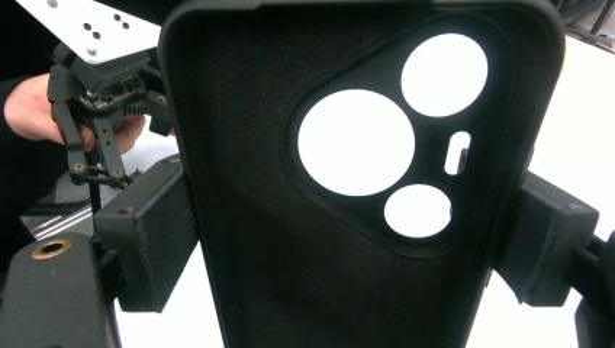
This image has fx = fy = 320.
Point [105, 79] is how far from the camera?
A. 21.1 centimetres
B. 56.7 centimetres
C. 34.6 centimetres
A
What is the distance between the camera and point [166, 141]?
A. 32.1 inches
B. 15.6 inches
B
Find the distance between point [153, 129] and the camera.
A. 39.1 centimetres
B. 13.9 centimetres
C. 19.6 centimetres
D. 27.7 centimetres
D
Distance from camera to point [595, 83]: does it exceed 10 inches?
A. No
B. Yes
B
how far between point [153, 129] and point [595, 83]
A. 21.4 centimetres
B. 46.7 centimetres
B
